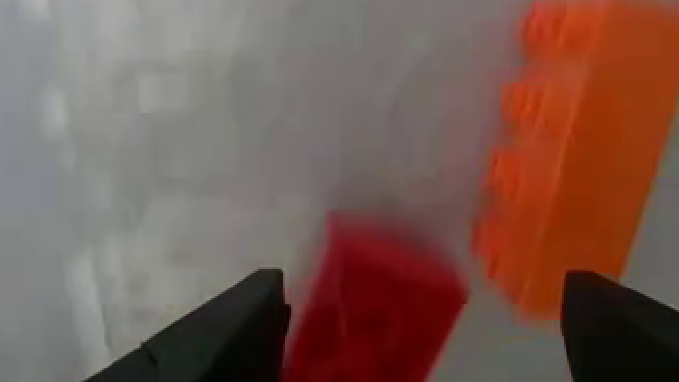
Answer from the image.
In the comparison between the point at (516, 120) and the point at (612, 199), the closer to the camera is the point at (612, 199).
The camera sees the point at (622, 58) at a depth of 11.4 cm.
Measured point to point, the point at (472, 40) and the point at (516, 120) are 2.2 cm apart.
